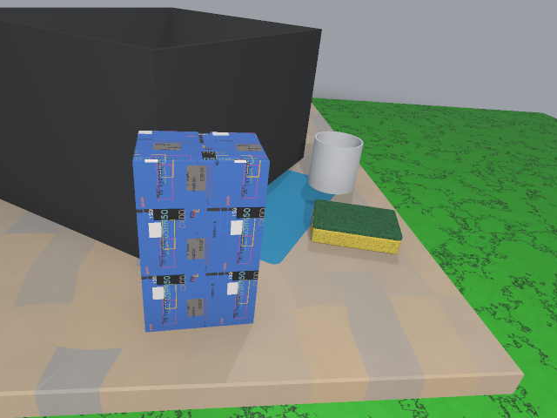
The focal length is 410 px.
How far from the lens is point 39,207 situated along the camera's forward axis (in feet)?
1.593

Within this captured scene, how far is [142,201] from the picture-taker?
0.290m

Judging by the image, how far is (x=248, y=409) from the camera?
1.304 meters

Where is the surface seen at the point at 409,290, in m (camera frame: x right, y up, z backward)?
(0.142, -0.088, -0.444)

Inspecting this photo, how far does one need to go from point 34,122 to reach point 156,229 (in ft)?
0.766

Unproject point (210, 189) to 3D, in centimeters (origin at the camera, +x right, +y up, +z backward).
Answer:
(-5.0, 1.4, -29.7)

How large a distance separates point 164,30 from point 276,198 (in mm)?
403

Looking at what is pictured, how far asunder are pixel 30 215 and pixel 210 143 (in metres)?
0.313

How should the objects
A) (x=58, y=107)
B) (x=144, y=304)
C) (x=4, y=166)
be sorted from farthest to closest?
(x=4, y=166)
(x=58, y=107)
(x=144, y=304)

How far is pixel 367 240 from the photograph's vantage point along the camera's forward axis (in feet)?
1.624

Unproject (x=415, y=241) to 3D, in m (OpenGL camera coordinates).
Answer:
(0.179, -0.043, -0.535)

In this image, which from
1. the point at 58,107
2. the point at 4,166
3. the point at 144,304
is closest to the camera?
the point at 144,304

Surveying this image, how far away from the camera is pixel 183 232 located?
1.018 ft

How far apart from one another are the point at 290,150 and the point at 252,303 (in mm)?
369

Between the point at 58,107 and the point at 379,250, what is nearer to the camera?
the point at 58,107

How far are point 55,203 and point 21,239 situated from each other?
0.053 meters

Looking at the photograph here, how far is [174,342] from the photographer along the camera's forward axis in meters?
0.346

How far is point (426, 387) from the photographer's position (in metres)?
0.352

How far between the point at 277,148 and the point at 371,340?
34.0 cm

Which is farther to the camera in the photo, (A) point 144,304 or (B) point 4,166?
(B) point 4,166

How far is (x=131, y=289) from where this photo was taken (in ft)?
1.304

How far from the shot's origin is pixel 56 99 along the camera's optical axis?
1.301 feet
